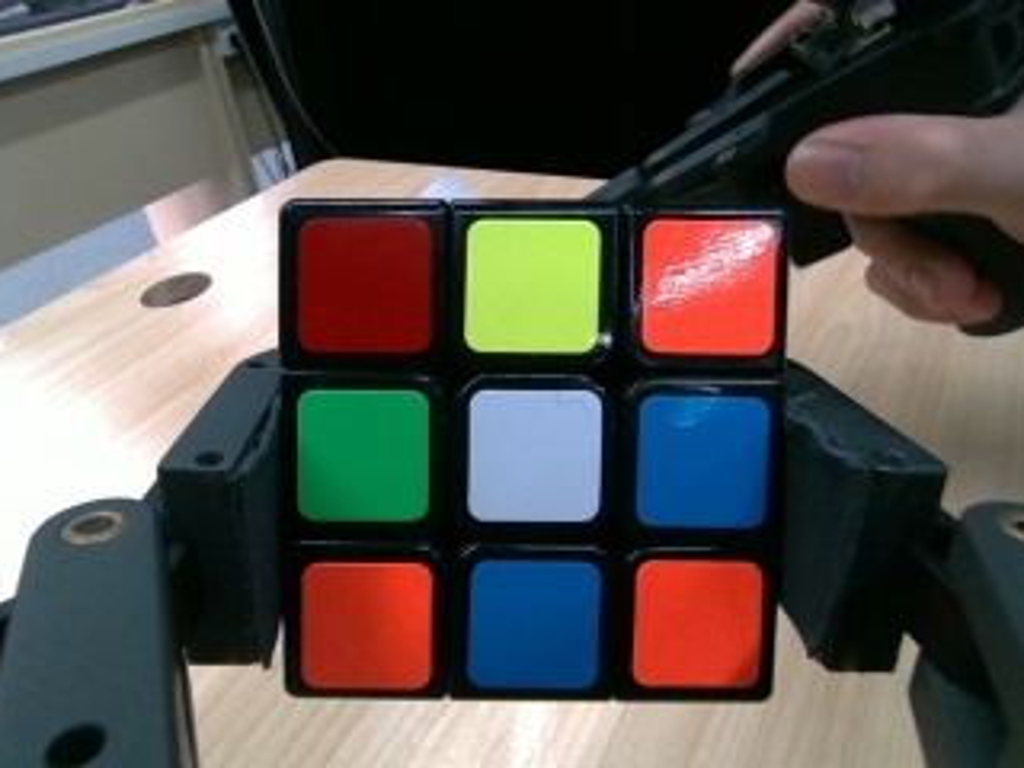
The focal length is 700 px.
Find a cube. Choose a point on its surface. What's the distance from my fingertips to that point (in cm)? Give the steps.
Where the fingertips would meet: pixel (502, 396), depth: about 11.2 cm
Cube: pixel (532, 449), depth: about 8.1 cm
Ahead = object depth - fingertip depth = 8.1 - 11.2 = -3.1 cm
Right of the fingertips: about 0.1 cm
Down from the fingertips: about 0.6 cm
Straight-line distance = sqrt(ahead^2 + right^2 + down^2) = sqrt((-3.1)^2 + 0.1^2 + 0.6^2) = 3.2 cm
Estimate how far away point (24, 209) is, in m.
1.479
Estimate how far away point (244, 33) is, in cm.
141.2
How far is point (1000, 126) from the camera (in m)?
0.162
